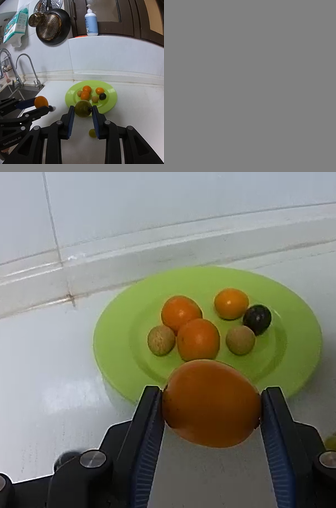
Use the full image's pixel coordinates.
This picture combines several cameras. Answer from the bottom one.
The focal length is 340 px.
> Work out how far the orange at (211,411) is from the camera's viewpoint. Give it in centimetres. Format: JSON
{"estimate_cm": 10}
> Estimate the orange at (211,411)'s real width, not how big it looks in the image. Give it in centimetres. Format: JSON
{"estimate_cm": 3}
